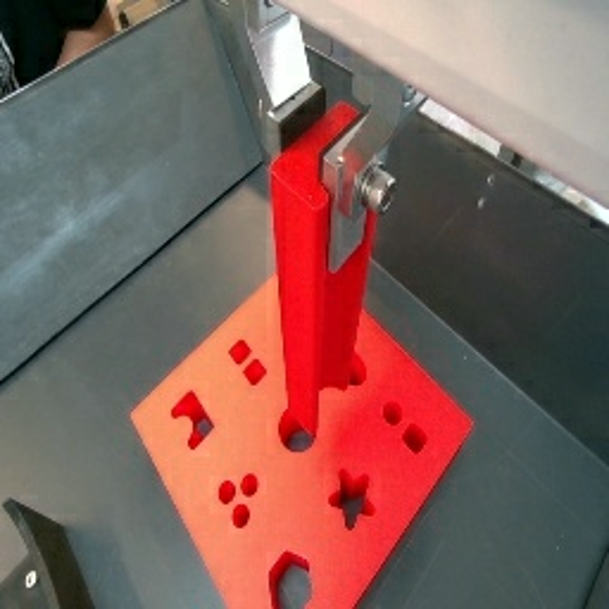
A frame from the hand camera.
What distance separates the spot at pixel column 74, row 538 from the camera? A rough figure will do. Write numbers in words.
thirty-five centimetres

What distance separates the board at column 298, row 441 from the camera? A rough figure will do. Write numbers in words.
thirty-seven centimetres

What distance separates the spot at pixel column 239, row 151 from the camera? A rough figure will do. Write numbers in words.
fifty-seven centimetres

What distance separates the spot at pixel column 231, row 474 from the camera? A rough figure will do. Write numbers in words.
thirty-two centimetres

